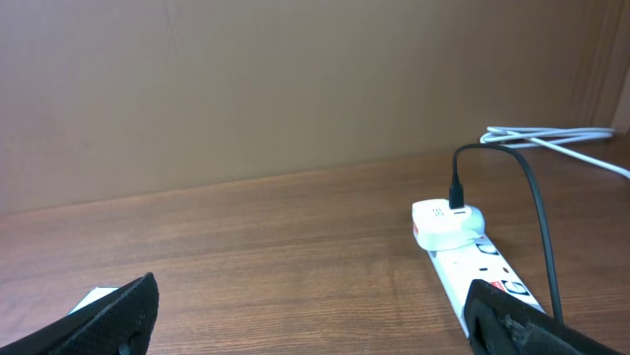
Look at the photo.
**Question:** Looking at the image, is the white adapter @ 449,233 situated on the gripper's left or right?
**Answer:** right

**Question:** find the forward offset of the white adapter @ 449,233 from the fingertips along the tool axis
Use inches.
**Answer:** roughly 7.8 in

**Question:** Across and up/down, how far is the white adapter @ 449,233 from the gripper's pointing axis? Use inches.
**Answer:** right by 5.4 in, down by 4.5 in

